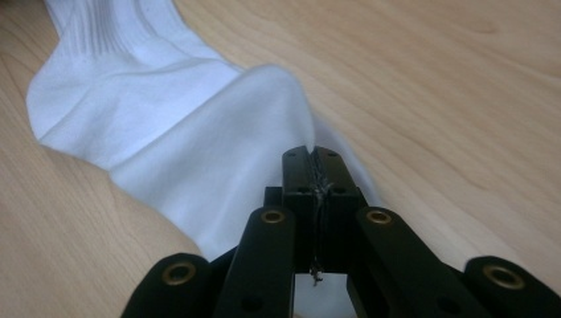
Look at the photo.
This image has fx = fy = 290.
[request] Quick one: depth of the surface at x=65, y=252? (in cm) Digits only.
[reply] 14
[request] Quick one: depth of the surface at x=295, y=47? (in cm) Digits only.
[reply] 18
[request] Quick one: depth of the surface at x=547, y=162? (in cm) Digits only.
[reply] 15
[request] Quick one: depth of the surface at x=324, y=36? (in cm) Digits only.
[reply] 18
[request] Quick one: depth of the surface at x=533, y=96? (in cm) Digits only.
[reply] 17
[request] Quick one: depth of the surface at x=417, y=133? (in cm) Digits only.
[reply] 16
